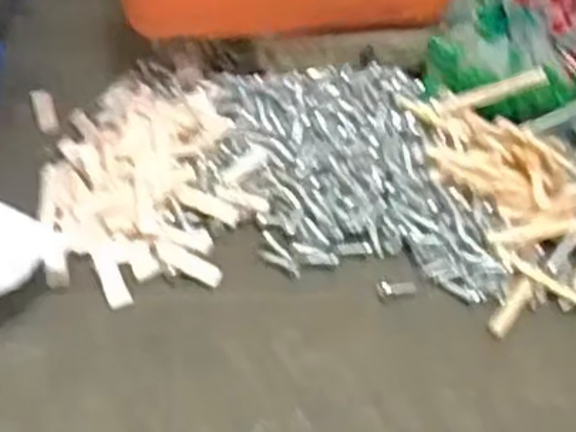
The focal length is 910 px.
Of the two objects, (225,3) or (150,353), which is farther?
(225,3)

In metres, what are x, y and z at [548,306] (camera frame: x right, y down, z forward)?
(0.091, 0.032, 0.326)

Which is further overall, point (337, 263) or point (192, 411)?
point (337, 263)

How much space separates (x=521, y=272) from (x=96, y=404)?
15.5cm

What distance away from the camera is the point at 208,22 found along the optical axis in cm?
33.7

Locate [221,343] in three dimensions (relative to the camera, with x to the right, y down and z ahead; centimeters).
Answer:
(-2.2, 4.2, 30.6)

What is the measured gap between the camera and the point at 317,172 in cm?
34.3

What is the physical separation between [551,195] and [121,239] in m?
0.158

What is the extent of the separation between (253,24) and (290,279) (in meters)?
0.097

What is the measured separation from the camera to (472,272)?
0.329m

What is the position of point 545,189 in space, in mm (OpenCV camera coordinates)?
(95, -10, 340)

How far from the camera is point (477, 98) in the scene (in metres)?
0.350

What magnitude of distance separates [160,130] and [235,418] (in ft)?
0.370

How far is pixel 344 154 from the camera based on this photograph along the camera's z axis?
346mm

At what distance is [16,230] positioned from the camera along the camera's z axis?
11.41 inches

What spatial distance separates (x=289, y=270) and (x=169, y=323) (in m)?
0.047

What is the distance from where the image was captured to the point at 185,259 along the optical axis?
1.041ft

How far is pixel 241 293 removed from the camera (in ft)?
1.042

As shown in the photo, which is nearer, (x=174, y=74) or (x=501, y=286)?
(x=501, y=286)

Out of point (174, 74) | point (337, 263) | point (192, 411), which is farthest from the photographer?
point (174, 74)

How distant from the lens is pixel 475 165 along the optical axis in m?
0.341

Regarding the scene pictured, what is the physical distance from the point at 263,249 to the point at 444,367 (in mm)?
74

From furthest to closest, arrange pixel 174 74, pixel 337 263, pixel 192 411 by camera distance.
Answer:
pixel 174 74 → pixel 337 263 → pixel 192 411
